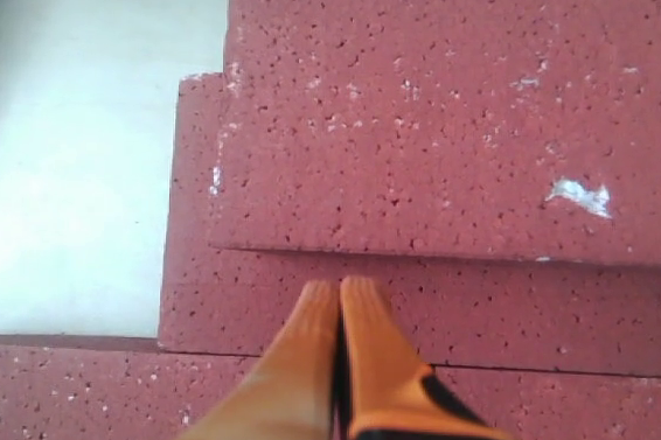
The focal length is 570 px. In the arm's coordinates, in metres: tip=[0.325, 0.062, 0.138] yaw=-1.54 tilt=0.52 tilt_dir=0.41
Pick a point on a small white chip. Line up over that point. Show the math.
Small white chip: at (578, 194)
Where the gripper would land: (393, 285)
Gap right in the image ~ 0.059 m
Gap up in the image ~ 0.032 m
Image right, in the arm's axes = (cos(yaw), sin(yaw)) = (cos(-1.54), sin(-1.54)) = (0.031, -1.000)
Image up, in the arm's axes = (-sin(yaw), cos(yaw)) = (1.000, 0.031)
Move = gap right * image right + gap up * image up = 0.059 * (0.031, -1.000) + 0.032 * (1.000, 0.031) = (0.034, -0.058) m
Target = tip + move = (0.325, 0.062) + (0.034, -0.058) = (0.359, 0.004) m
Length of the move = sqrt(0.034**2 + (-0.058)**2) = 0.067 m
Lined up already (within 0.02 m)? 0.067 >= 0.02, so no
